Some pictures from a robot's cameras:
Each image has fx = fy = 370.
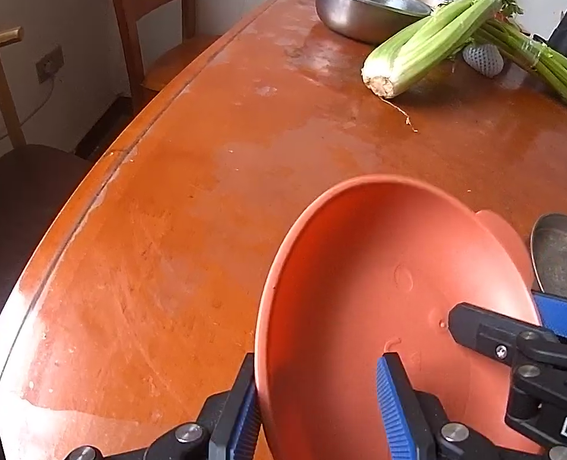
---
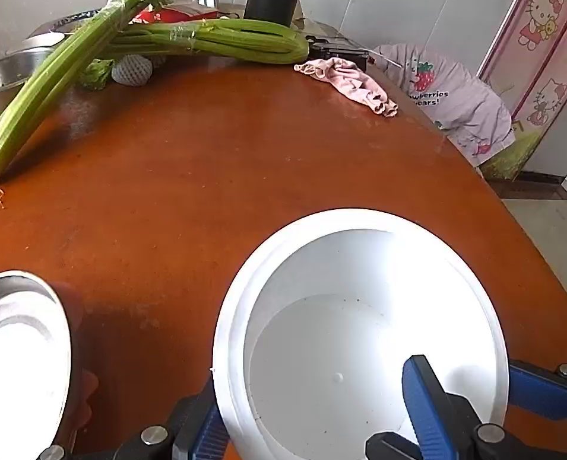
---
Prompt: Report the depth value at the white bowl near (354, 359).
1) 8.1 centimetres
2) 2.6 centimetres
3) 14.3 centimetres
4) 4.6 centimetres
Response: 3) 14.3 centimetres

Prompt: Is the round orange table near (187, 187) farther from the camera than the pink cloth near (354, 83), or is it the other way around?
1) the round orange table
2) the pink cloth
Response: 2) the pink cloth

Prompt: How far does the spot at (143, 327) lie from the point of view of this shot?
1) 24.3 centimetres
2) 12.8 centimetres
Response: 1) 24.3 centimetres

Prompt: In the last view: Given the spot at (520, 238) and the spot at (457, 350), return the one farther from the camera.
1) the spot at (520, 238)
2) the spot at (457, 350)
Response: 1) the spot at (520, 238)

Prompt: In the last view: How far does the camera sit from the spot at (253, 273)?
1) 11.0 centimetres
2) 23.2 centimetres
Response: 1) 11.0 centimetres

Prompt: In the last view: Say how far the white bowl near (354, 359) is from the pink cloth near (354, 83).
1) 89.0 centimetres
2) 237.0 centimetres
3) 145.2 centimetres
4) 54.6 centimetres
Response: 4) 54.6 centimetres

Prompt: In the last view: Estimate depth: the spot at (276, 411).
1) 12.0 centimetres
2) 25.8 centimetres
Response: 1) 12.0 centimetres

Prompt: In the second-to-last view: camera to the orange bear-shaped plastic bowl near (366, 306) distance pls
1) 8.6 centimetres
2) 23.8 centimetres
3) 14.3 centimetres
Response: 3) 14.3 centimetres

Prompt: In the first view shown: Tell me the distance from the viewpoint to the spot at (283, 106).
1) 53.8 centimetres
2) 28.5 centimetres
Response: 2) 28.5 centimetres

